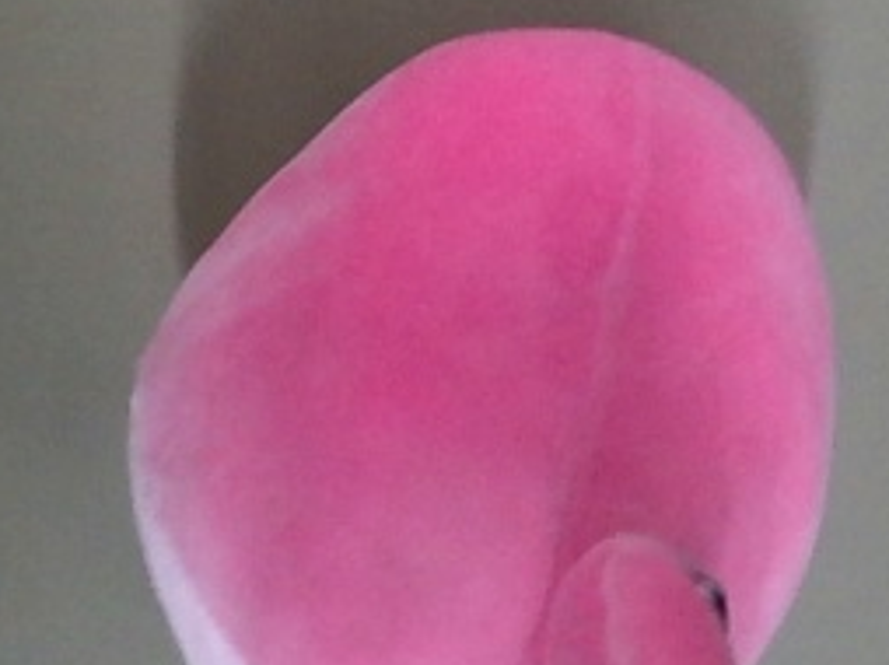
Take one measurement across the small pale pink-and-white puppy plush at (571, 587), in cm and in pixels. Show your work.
True size ≈ 11.8 cm
Edge pixels: (159, 587), (796, 587)
Size in pixels = 796 - 159 = 637 px
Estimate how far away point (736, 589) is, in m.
0.223
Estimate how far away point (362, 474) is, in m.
0.227
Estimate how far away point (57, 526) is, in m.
0.384
